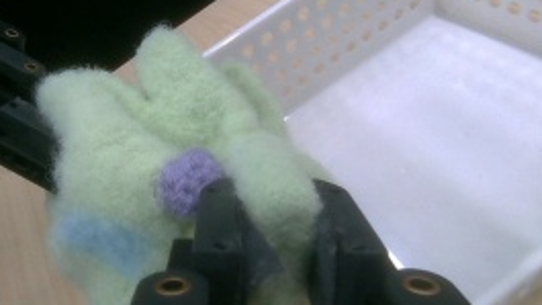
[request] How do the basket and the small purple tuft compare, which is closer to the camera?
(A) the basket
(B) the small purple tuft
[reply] B
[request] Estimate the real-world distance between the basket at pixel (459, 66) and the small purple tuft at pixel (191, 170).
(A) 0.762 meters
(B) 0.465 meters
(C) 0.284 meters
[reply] C
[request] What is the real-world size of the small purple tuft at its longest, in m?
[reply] 0.014 meters
